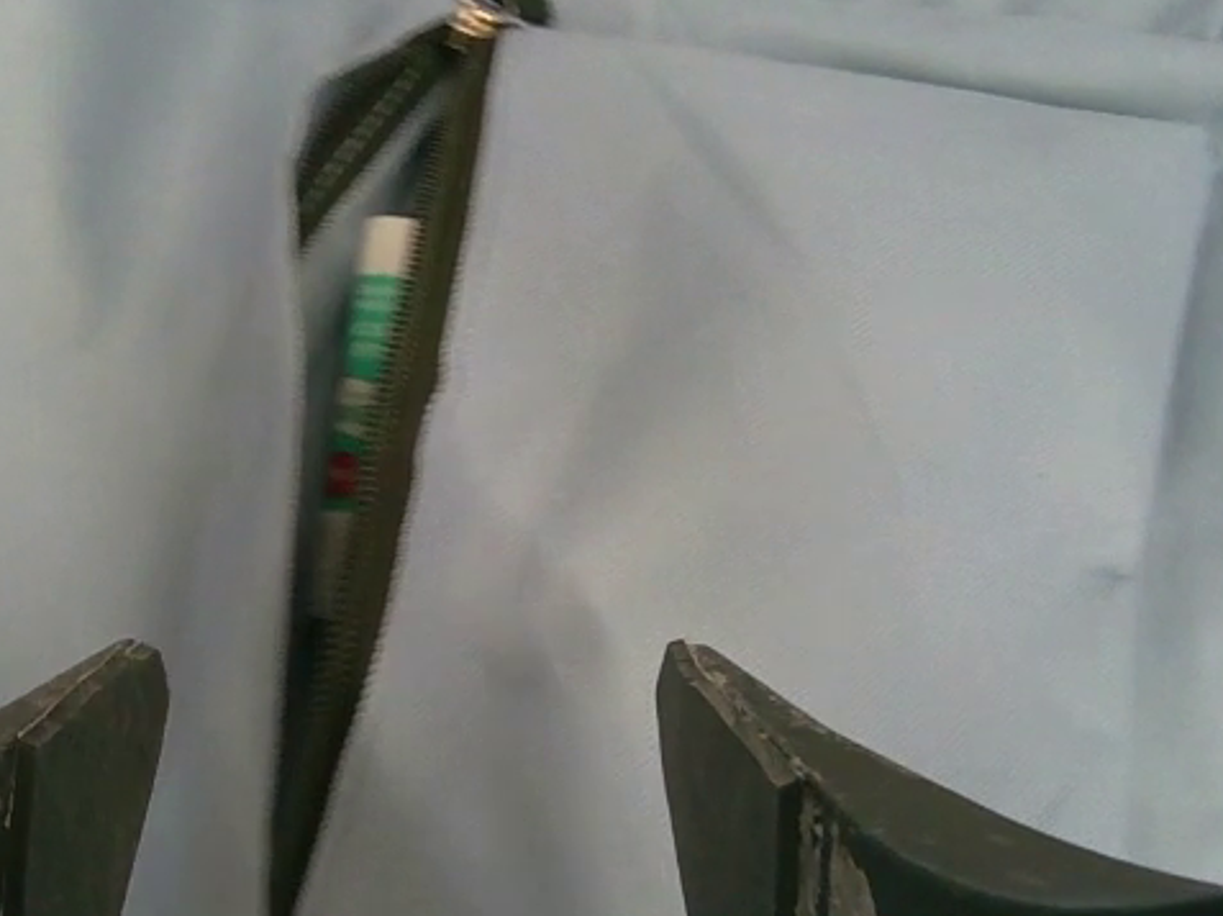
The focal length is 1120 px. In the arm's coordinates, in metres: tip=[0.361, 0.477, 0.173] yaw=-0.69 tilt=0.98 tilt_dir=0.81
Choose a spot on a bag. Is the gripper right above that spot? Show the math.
Bag: at (888, 393)
Going straight down, the gripper lands at: (398, 665)
Error right in the picture ≈ 0.092 m
Error up in the picture ≈ 0.047 m
Picture right, in the arm's axes = (cos(yaw), sin(yaw)) = (cos(-0.69), sin(-0.69)) = (0.771, -0.637)
Picture up, in the arm's axes = (-sin(yaw), cos(yaw)) = (0.637, 0.771)
Move = error right × picture right + error up × picture up = 0.092 × (0.771, -0.637) + 0.047 × (0.637, 0.771) = (0.101, -0.022) m
Goal = tip + move = (0.361, 0.477) + (0.101, -0.022) = (0.462, 0.455) m
Length of the move = √(0.101² + (-0.022)²) = 0.103 m
Lined up (within 0.02 m)? 0.103 ≥ 0.02, so no
